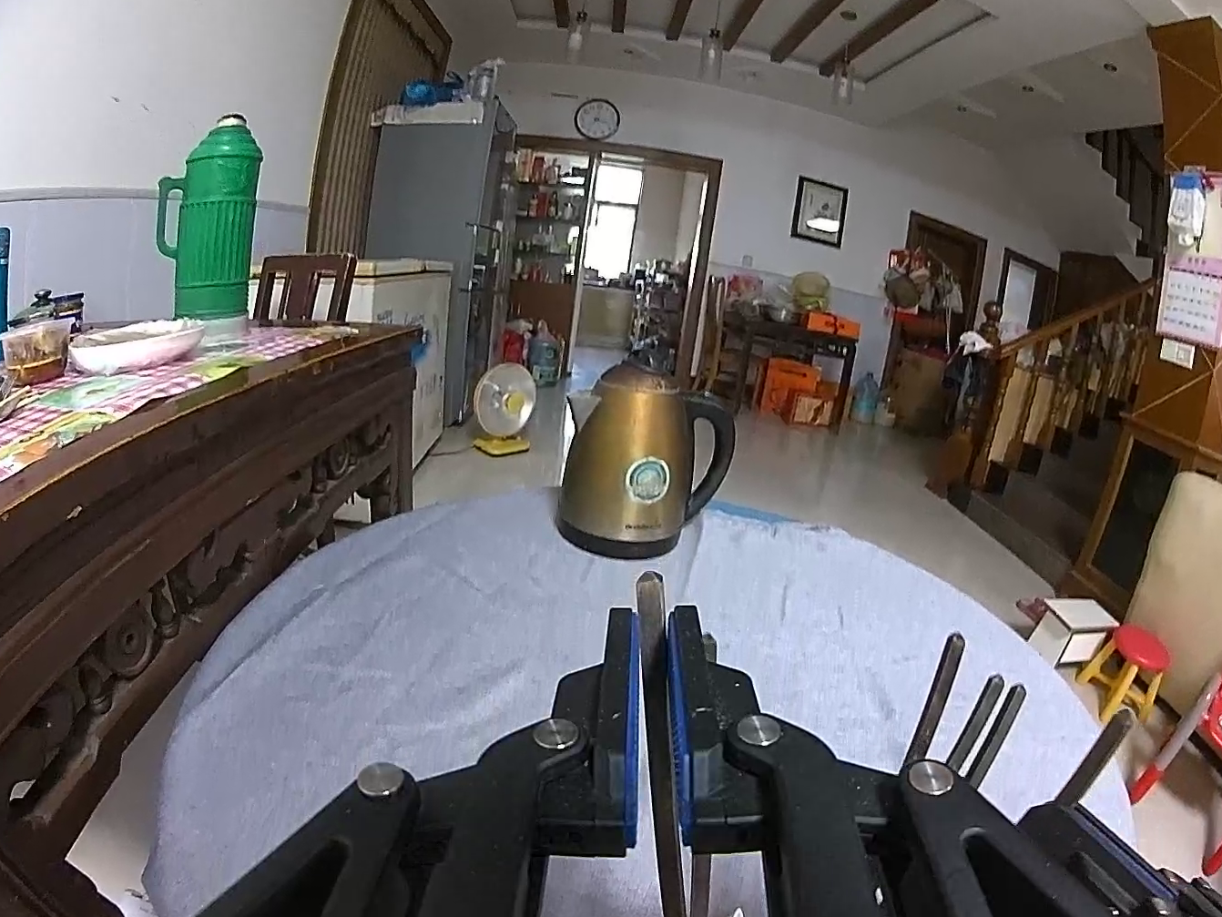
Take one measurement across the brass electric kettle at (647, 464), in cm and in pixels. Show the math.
Physical span ≈ 21.4 cm
Edge pixels: (637, 558), (657, 373)
Span in the image = sqrt((657 - 637)^2 + (558 - 373)^2) = 186 px
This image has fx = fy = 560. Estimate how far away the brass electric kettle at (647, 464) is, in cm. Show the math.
Distance from the camera = focal length * physical span / span in the image = 560 * 21.4 / 186 = 64.4 cm
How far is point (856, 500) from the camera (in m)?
2.784
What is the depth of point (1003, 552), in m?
2.373
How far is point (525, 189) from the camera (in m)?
4.148
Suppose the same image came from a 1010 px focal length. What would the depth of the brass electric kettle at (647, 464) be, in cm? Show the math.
Distance from the camera = focal length * physical span / span in the image = 1010 * 21.4 / 186 = 116.2 cm
